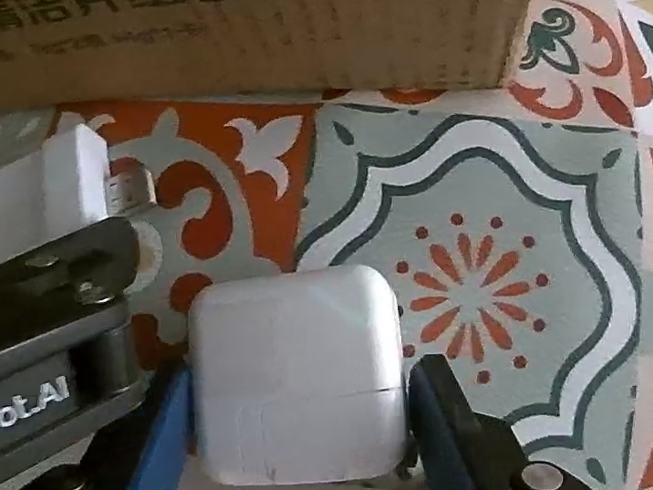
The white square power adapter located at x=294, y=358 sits 4.2 inches from the camera.
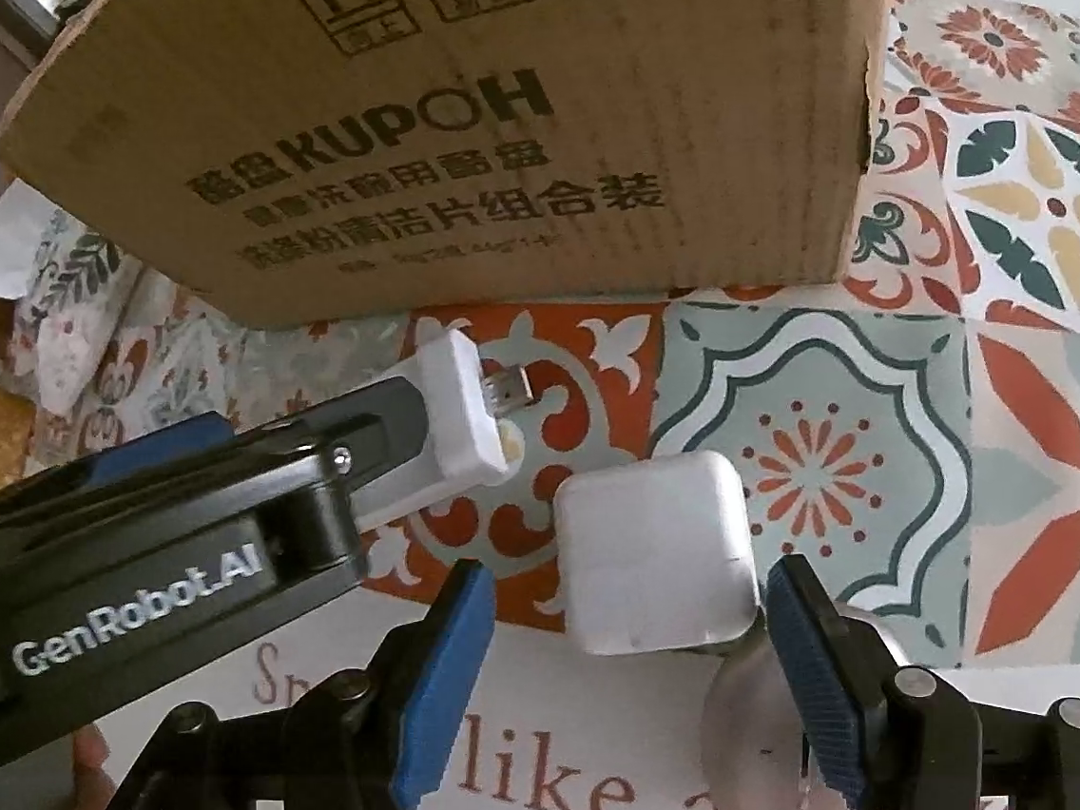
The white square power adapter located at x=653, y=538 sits 5.0 inches from the camera.
